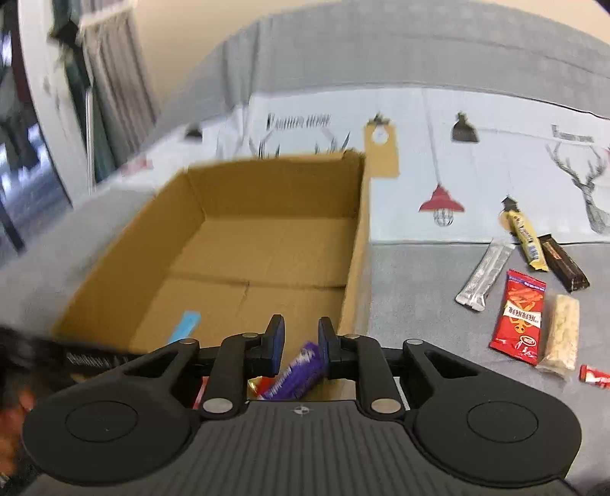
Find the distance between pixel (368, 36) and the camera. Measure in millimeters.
448 mm
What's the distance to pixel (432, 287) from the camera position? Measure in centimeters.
33.8 cm
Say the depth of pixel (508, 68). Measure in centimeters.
37.8 cm
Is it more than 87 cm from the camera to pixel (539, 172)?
No
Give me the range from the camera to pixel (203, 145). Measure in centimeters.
50.8 cm
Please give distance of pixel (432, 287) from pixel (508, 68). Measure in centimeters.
51.0 cm
